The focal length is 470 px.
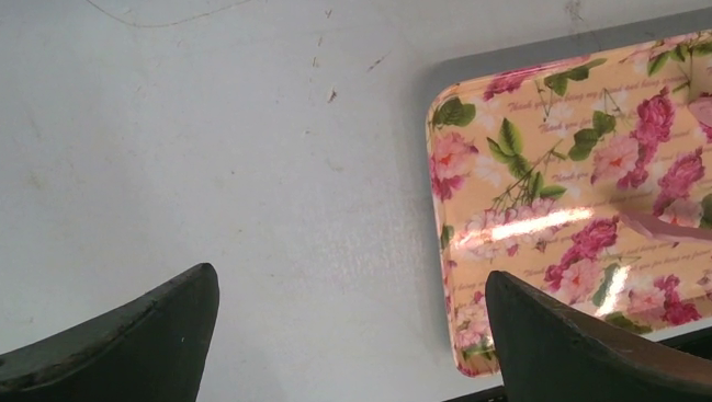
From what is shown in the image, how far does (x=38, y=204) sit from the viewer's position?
0.883 ft

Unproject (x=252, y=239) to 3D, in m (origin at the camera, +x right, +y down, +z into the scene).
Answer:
(-0.065, 0.024, 0.296)

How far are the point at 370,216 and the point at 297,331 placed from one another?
0.096 metres

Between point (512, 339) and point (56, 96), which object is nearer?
point (512, 339)

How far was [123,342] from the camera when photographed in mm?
88

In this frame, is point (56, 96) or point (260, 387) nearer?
point (56, 96)

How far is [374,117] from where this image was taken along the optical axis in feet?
0.933

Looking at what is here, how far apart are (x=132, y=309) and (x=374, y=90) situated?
0.206 m

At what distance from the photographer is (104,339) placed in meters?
0.087

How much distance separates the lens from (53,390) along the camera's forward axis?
6.7 centimetres

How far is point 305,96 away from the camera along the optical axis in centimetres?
27.5

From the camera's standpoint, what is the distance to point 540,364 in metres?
0.105

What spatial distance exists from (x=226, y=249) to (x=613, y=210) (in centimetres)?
26.2

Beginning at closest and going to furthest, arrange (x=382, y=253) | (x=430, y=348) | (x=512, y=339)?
(x=512, y=339)
(x=382, y=253)
(x=430, y=348)

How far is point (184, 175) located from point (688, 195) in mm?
339

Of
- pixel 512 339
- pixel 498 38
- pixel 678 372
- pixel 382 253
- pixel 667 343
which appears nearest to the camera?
pixel 678 372

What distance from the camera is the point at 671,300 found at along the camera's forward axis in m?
0.361

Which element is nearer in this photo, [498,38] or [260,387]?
[498,38]

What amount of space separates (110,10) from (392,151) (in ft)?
0.558

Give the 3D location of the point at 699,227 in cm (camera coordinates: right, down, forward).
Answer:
(25.0, 1.9, 34.1)

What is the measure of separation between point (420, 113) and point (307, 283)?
0.429 ft

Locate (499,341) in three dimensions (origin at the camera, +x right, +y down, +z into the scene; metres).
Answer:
(0.042, 0.041, 0.135)

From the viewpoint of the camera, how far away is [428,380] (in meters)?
0.352
